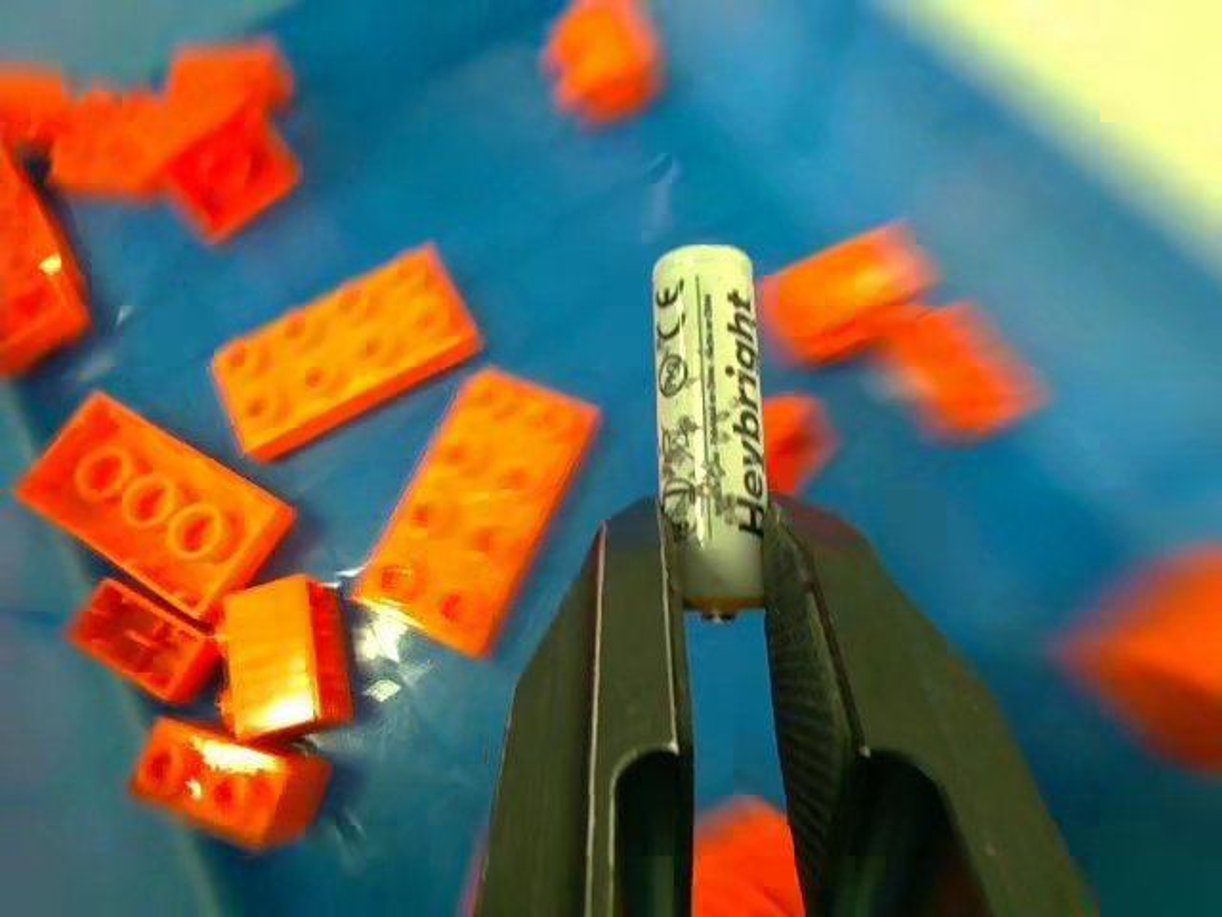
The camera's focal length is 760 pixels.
Operator: How far should the jaws open to grab the orange brick at pixel (468, 524)? Use cm. Tell me briefly.
Robot: The orange brick at pixel (468, 524) measures 3.2 centimetres across.
Operator: Give me the width of the battery at pixel (707, 342), please. Use cm. Tell me briefly.
Robot: Edge to edge, the battery at pixel (707, 342) spans 1.4 centimetres.
Operator: Which is farther from the spot the photo was taken from, the orange brick at pixel (468, 524) or the battery at pixel (707, 342)? Use a full sentence.
Robot: Between the battery at pixel (707, 342) and the orange brick at pixel (468, 524), the one that lies farther from the camera is the orange brick.
Operator: need distance the orange brick at pixel (468, 524) to the blue bin at pixel (787, 180)
Use cm. Use a full sentence.
Robot: Measured point to point, the orange brick at pixel (468, 524) and the blue bin at pixel (787, 180) are 12.3 centimetres apart.
Operator: Along its longest axis, how long is the orange brick at pixel (468, 524)? Use cm. Use a full sentence.
Robot: Along its longest axis, the orange brick at pixel (468, 524) measures 6.0 centimetres.
